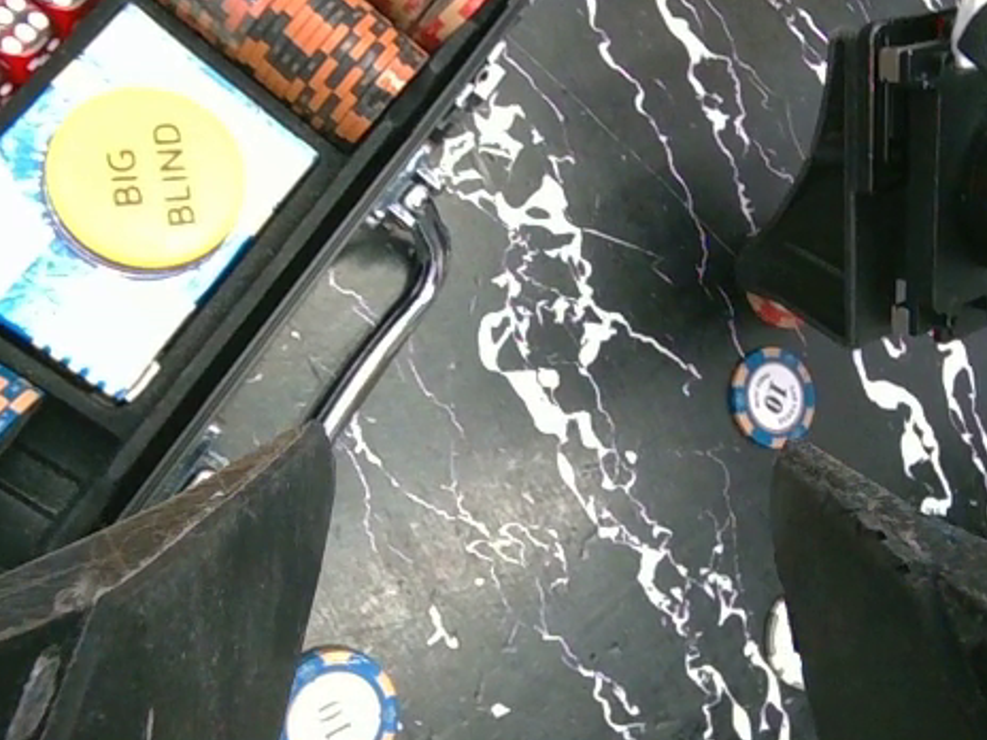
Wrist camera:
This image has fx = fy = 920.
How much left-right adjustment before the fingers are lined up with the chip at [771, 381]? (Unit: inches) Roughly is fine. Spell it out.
Right: three inches.
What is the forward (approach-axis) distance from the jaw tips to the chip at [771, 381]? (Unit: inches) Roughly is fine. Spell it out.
Six inches.
